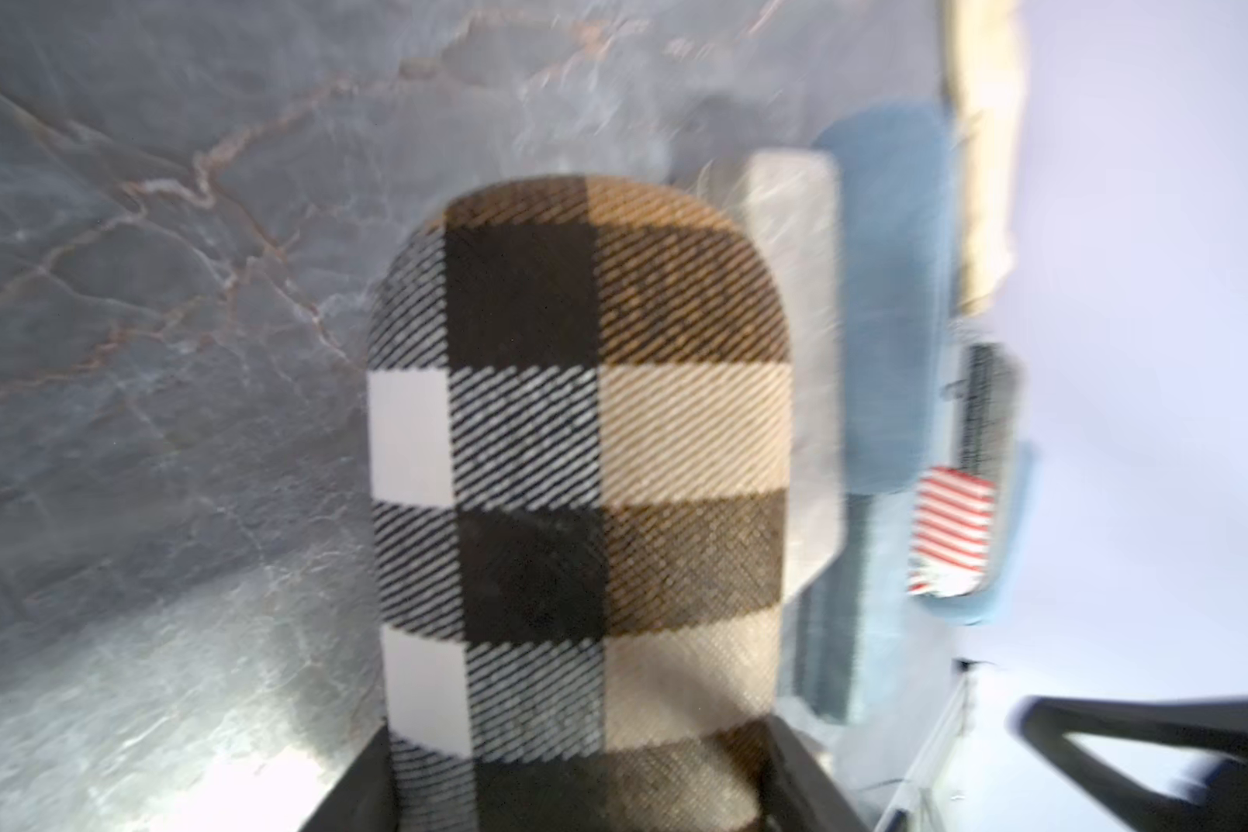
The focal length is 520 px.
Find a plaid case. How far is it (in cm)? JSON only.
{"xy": [583, 371], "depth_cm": 6.5}
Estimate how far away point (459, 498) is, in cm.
6.7
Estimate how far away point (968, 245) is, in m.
0.397
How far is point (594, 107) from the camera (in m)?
0.167
